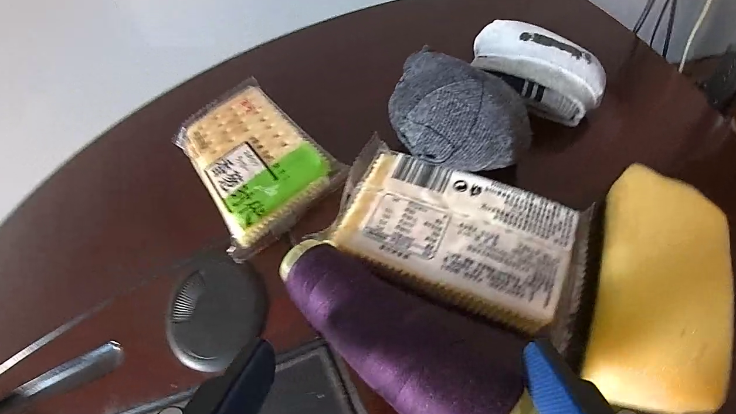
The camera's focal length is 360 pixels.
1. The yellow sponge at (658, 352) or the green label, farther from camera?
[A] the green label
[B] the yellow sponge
A
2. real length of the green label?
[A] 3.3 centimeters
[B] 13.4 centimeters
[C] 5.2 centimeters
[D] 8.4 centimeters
C
